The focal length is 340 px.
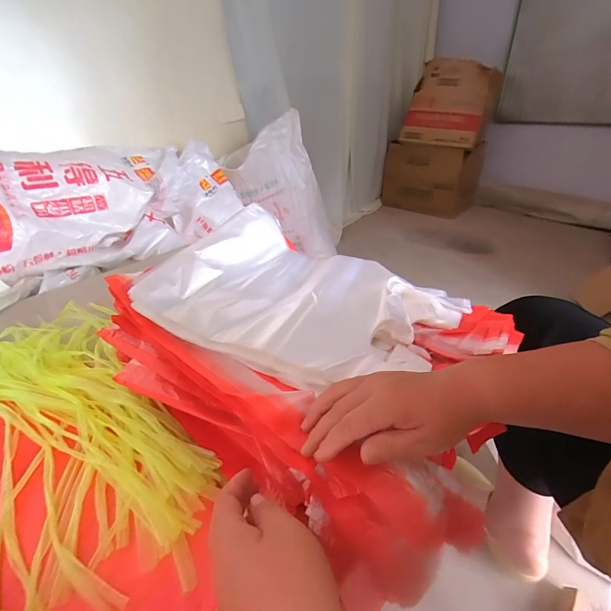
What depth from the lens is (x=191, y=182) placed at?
1052 mm

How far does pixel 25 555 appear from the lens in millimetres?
316

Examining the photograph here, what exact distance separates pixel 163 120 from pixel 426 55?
5.159 feet

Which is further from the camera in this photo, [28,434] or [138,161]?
[138,161]

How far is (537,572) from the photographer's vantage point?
1.995ft

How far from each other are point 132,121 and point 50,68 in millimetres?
309

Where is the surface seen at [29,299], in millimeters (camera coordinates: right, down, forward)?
(-613, -13, 748)

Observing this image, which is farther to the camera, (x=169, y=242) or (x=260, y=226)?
(x=169, y=242)

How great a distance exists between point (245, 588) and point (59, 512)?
0.856 ft

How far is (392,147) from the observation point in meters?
2.246

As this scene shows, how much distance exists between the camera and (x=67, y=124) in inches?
57.29

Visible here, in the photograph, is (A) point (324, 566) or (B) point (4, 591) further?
(B) point (4, 591)

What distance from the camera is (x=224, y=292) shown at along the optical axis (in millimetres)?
461

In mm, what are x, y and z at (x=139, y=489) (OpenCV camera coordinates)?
(-171, 189, 346)

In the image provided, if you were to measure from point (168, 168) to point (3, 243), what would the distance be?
452 millimetres

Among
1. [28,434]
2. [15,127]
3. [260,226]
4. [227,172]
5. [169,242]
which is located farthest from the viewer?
[15,127]

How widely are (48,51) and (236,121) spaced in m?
0.711

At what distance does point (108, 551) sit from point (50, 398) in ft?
0.671

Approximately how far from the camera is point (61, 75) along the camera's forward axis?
4.364 feet

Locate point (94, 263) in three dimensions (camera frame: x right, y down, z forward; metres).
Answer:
(-0.536, -0.108, 0.857)

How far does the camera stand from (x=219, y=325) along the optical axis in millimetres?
407

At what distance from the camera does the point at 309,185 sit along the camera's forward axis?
51.49 inches

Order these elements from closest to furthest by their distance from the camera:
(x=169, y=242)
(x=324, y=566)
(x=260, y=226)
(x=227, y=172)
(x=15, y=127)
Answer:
(x=324, y=566)
(x=260, y=226)
(x=169, y=242)
(x=227, y=172)
(x=15, y=127)
